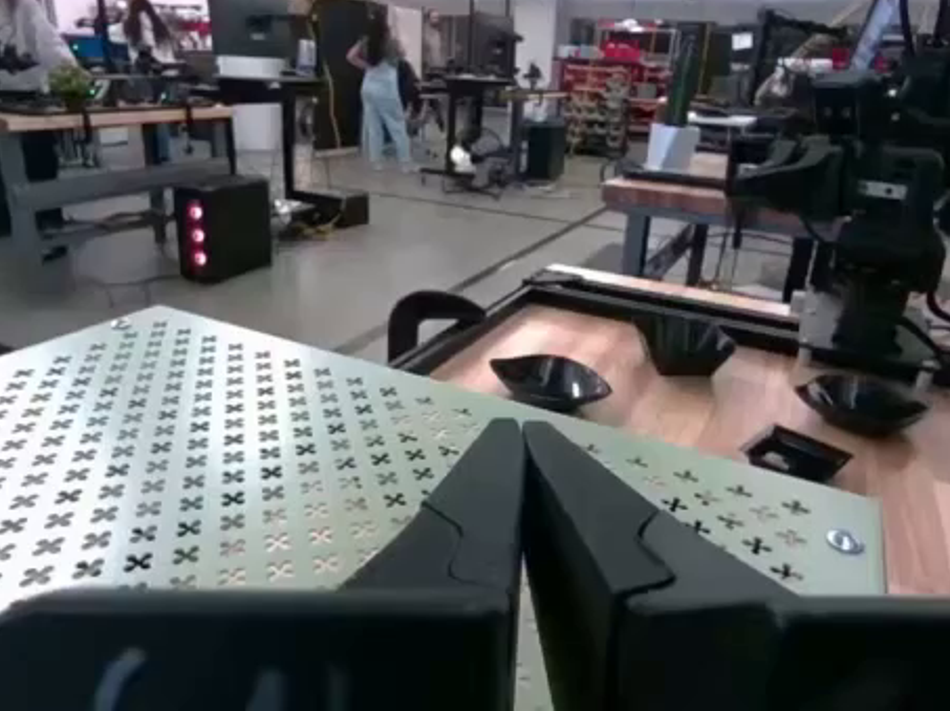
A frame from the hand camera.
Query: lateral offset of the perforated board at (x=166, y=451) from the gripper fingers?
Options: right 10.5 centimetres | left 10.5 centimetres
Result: left 10.5 centimetres
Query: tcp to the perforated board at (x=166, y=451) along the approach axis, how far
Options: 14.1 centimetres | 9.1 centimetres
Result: 9.1 centimetres
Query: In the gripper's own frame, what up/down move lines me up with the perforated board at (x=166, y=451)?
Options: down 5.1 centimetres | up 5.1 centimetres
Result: down 5.1 centimetres
